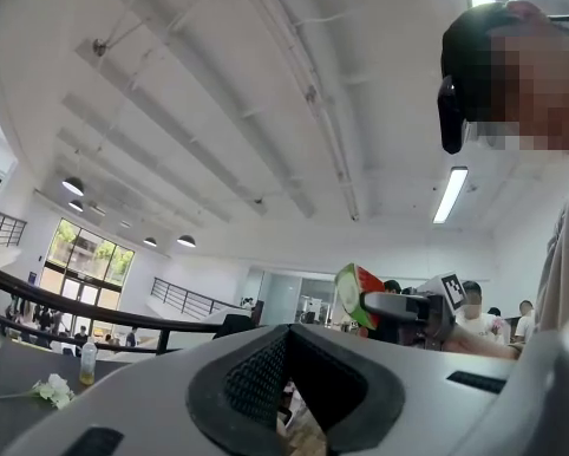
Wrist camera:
### whats closer to the camera the watermelon slice at <357, 292> or point <213, 78>
watermelon slice at <357, 292>

### What is the depth value of point <345, 82>, in m? No need to be exact.
1.6

### Between point <332, 214> and point <198, 117>, which is nearer the lens?
point <198, 117>

### is point <447, 277> nearer to camera compared to point <423, 279>
Yes

### What's the depth of point <164, 124> in this frame, in m? No need to be exact.
2.7

### If I drew a straight line from the watermelon slice at <357, 292> to point <198, 117>, how long would it be, in m? No need to be exact.
3.5

